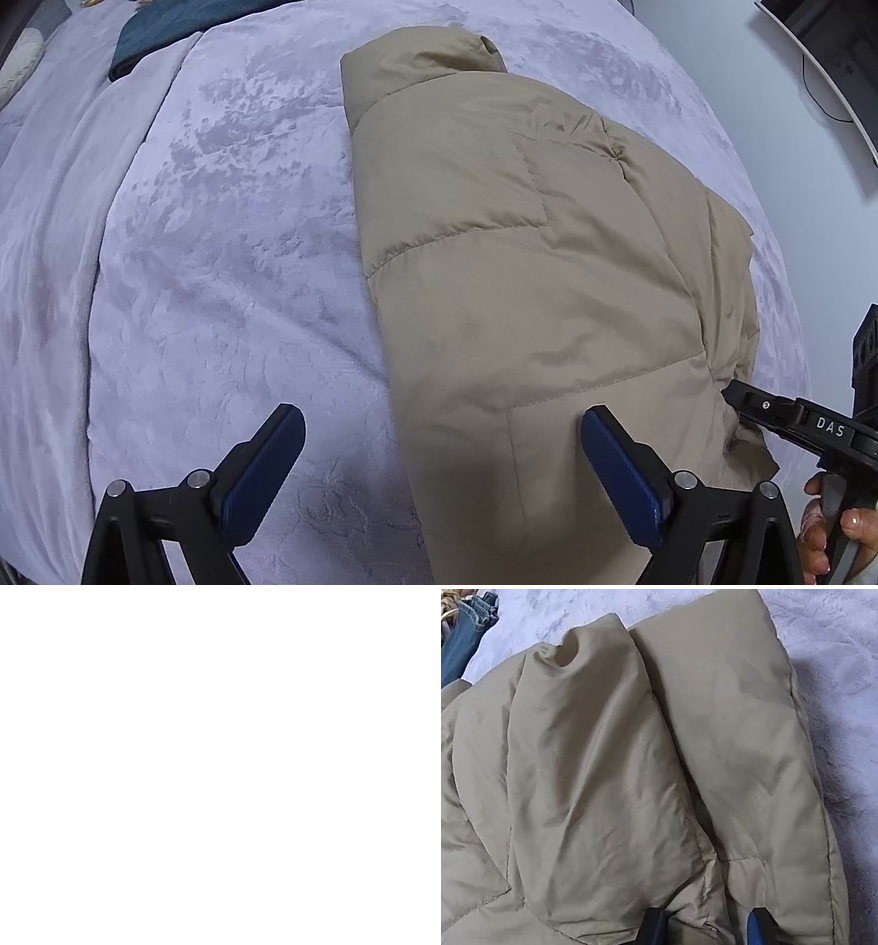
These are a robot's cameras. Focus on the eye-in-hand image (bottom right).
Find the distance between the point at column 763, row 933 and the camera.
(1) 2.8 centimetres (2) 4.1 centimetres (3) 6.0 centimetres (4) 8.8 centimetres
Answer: (4) 8.8 centimetres
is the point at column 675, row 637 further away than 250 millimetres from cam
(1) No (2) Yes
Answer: (1) No
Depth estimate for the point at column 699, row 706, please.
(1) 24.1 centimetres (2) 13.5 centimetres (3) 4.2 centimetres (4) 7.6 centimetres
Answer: (2) 13.5 centimetres
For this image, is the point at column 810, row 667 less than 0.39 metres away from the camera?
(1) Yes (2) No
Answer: (1) Yes
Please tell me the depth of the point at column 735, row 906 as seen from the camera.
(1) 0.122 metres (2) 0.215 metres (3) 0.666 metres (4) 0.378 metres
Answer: (1) 0.122 metres
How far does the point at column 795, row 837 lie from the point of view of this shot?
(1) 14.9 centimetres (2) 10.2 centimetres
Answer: (2) 10.2 centimetres
